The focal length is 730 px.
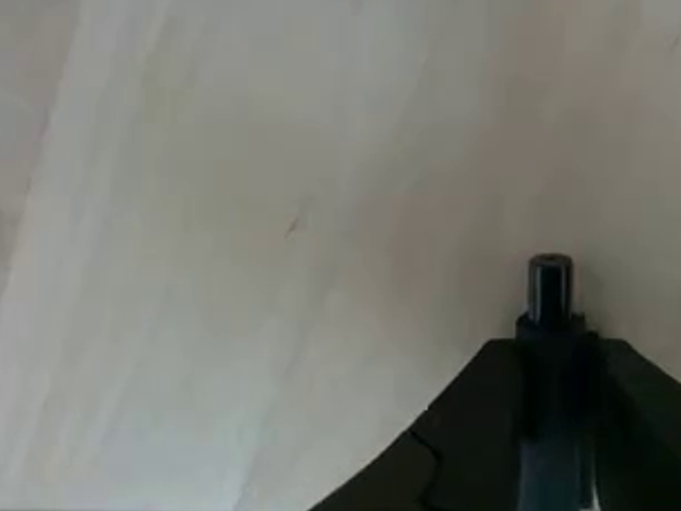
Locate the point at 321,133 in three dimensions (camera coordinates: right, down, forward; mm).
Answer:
(-2, -17, 103)

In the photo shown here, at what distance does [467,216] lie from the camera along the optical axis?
0.102 metres

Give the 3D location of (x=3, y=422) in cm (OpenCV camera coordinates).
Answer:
(-5.4, 2.7, 12.9)

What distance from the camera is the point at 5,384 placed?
0.414 feet

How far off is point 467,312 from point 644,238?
0.091 feet

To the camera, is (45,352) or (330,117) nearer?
(330,117)

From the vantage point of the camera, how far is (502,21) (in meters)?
0.093

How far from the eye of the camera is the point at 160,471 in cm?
12.6

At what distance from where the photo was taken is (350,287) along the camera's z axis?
109 millimetres

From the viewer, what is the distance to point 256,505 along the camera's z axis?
12.4 cm

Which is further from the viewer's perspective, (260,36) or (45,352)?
(45,352)

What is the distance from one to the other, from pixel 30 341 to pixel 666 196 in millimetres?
99

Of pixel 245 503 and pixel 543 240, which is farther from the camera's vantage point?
pixel 245 503

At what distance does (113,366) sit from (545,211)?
71 millimetres

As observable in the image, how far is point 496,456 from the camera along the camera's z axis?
6.8 cm

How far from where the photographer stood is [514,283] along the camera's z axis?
0.104m

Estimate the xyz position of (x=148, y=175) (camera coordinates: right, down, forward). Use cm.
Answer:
(-2.7, -1.1, 11.1)

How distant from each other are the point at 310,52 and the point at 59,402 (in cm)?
7.0

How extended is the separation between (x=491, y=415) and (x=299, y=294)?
0.139 ft

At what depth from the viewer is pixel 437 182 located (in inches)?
3.99

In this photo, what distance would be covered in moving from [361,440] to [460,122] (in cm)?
5.2
